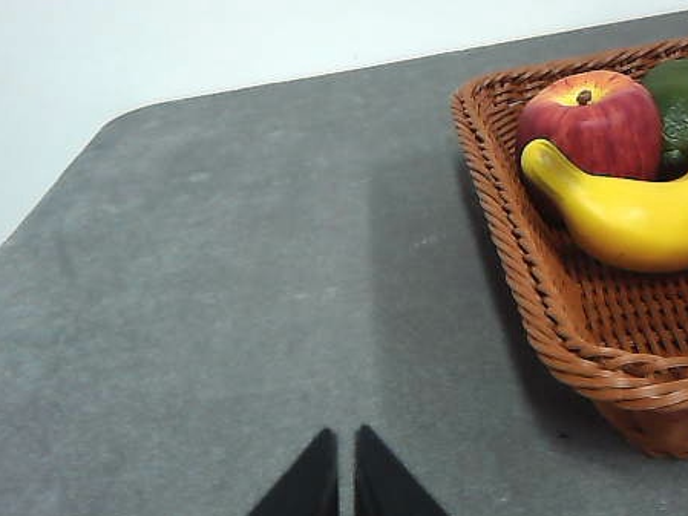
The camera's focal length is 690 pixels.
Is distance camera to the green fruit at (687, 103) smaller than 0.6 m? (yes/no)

yes

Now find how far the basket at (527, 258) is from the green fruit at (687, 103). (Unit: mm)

~166 mm

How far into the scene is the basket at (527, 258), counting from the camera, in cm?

25.9 cm.

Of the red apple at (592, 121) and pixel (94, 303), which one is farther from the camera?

I'd go with pixel (94, 303).

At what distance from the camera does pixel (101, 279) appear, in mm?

That's 434 mm.

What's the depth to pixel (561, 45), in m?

Its depth is about 0.667 m.

